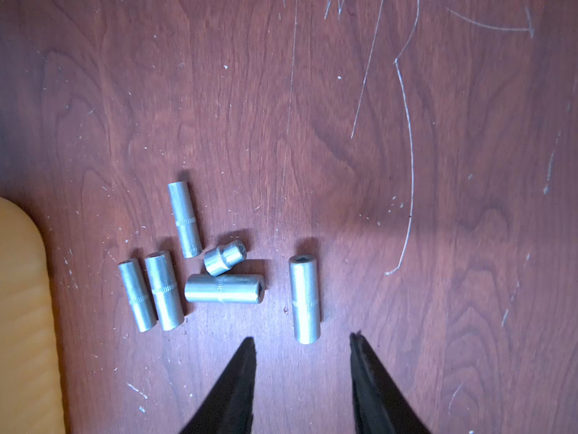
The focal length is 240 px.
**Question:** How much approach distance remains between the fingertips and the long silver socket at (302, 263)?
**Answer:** The long silver socket at (302, 263) is 1.9 in ahead.

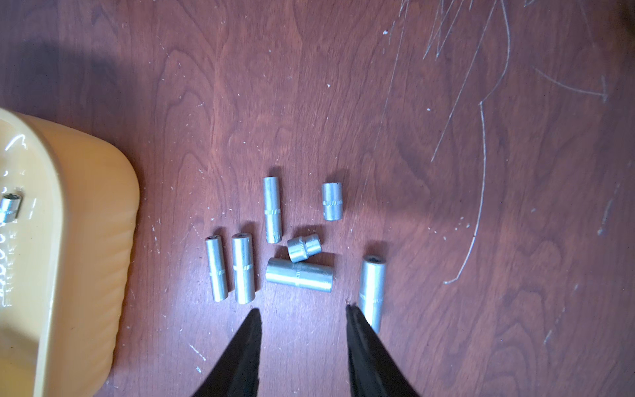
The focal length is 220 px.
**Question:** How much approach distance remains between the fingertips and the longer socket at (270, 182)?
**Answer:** The longer socket at (270, 182) is 3.2 in ahead.

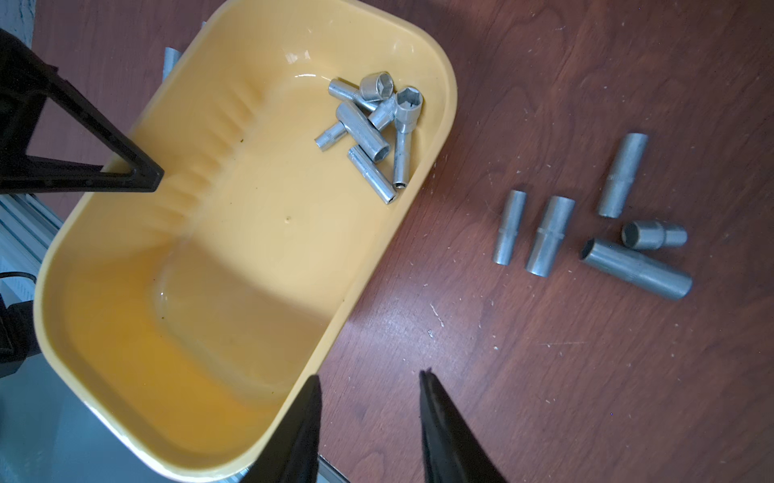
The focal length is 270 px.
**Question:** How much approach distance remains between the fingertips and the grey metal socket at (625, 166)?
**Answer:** The grey metal socket at (625, 166) is 3.7 in ahead.

